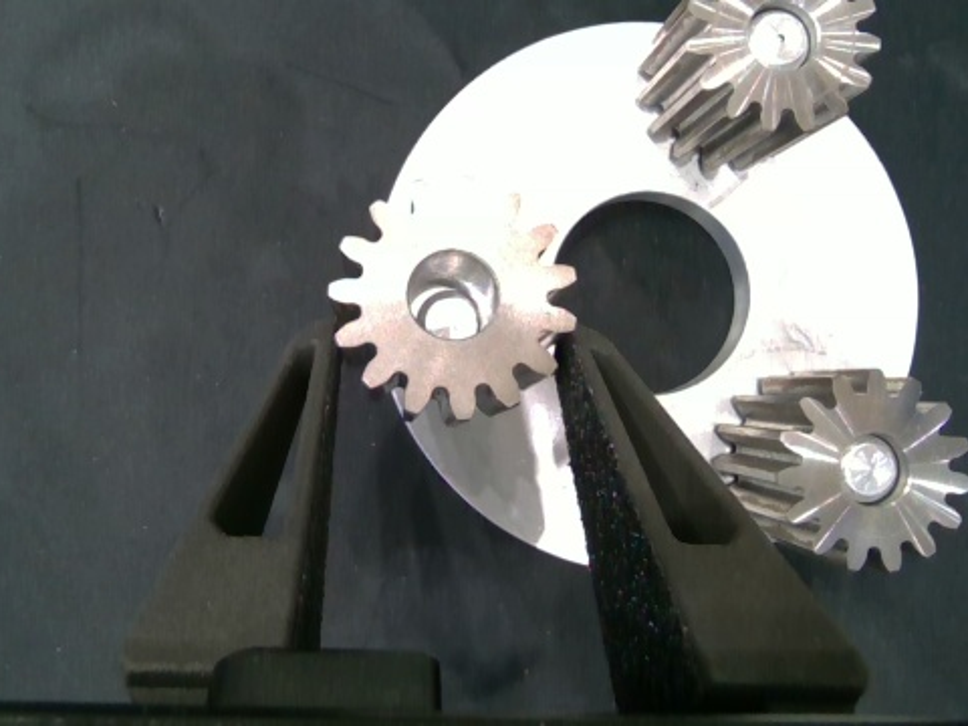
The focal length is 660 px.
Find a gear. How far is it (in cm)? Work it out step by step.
Location: (845, 480)
Edges: (842, 374), (842, 549)
Size in pixels = 549 - 374 = 175 px
Real size: about 3.8 cm
Depth = focal length * real size / size in pixels = 660 * 3.8 / 175 = 14.3 cm
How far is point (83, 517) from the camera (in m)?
0.16
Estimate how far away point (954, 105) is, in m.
0.18
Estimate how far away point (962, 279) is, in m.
0.17
